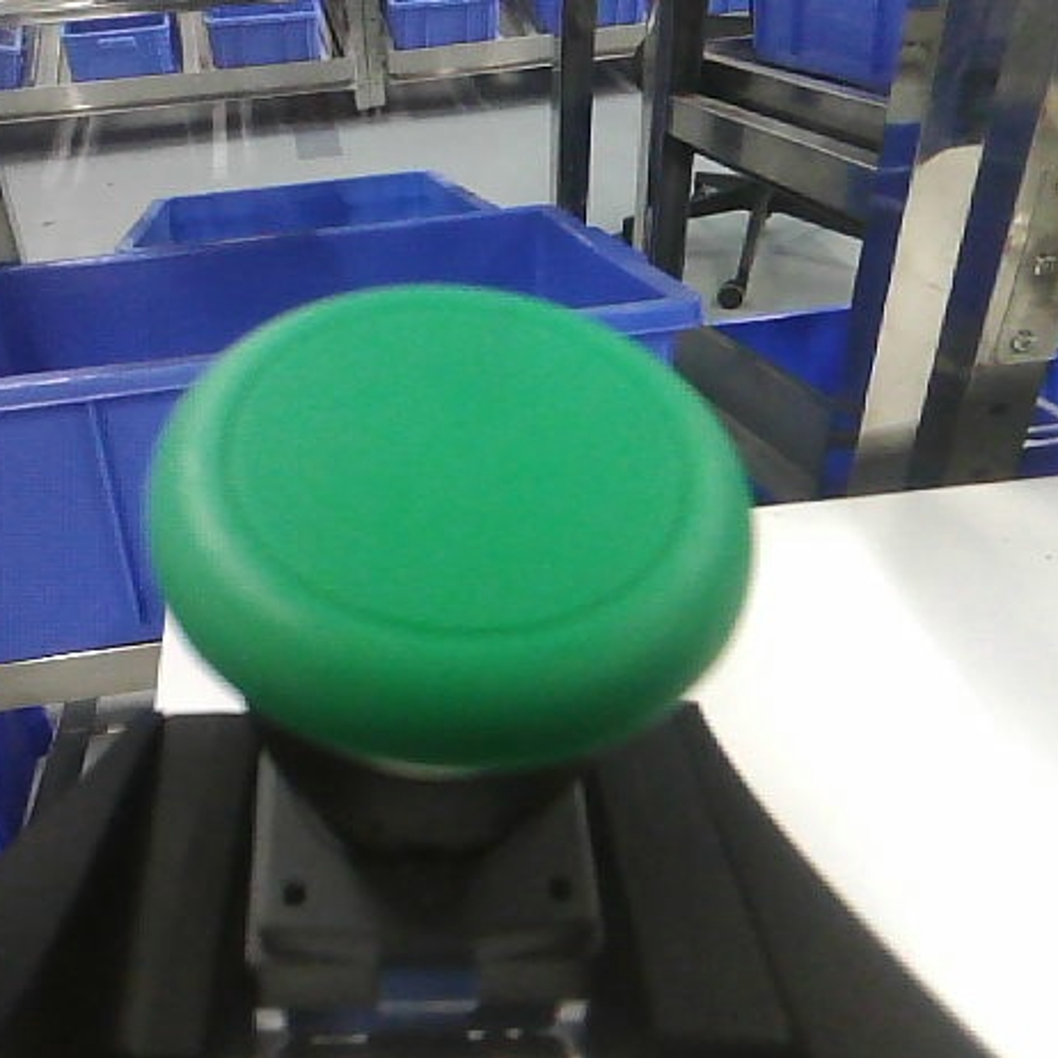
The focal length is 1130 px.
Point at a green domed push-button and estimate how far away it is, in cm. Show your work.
Location: (452, 520)
Edge pixels: (152, 530), (747, 530)
Span in the image = 747 − 152 = 595 px
Actual span ≈ 4.2 cm
Depth = focal length × actual span ÷ span in the image = 1130 × 4.2 ÷ 595 = 8.0 cm
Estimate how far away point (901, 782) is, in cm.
48.4
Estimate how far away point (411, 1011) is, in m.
0.096
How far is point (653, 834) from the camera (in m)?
0.092
